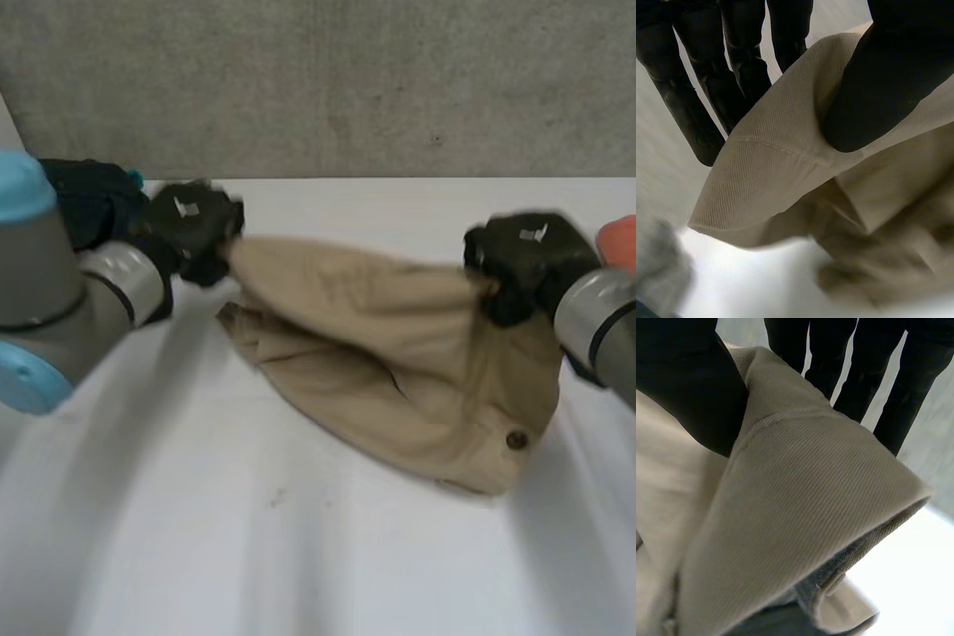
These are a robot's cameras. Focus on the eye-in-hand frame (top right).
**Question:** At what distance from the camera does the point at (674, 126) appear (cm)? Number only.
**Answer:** 52

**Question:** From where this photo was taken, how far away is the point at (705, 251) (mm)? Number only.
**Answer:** 384

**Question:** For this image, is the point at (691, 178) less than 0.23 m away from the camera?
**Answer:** nope

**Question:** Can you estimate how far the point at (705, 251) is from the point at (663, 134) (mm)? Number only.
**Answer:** 258

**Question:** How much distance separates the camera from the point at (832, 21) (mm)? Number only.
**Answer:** 759

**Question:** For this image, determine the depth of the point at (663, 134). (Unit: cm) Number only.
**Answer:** 51

